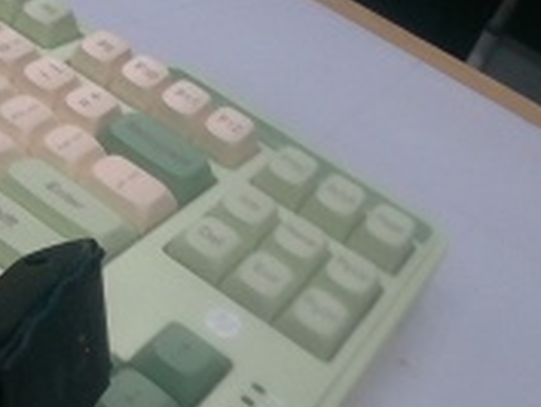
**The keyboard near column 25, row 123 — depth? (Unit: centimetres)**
21.0

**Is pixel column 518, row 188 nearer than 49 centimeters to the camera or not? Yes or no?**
Yes.

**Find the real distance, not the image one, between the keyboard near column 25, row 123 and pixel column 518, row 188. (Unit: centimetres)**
25.4

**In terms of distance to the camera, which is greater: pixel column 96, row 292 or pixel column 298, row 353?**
pixel column 298, row 353

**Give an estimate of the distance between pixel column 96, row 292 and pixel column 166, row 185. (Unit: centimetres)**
11.6

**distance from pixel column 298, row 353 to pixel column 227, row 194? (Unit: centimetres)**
6.4

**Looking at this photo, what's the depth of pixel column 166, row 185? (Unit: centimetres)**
21.0

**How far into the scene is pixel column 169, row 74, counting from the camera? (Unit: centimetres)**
24.4

